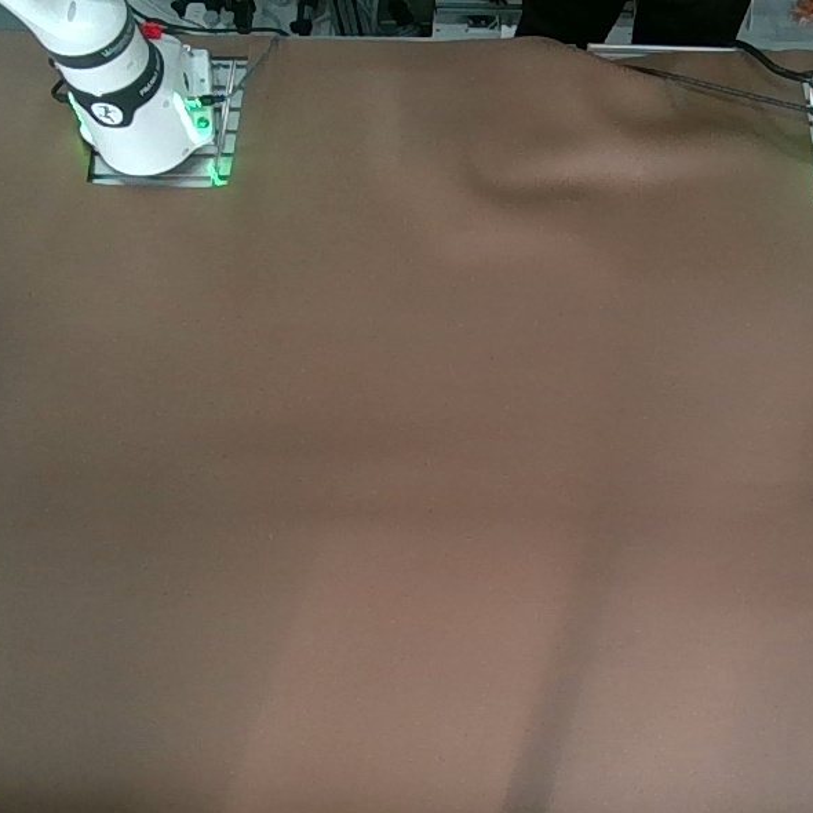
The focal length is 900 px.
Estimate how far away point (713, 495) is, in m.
1.105
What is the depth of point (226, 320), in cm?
118.4
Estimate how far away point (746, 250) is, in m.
1.218
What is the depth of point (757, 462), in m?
1.122
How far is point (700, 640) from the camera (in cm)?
105.1
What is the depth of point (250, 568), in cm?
107.7
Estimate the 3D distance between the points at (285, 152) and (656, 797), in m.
0.987
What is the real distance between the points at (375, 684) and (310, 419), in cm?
34.6
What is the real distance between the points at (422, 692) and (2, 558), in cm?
53.4
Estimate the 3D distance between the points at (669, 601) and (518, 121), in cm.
70.4
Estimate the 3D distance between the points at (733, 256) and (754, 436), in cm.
26.0
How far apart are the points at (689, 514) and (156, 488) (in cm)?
65.8
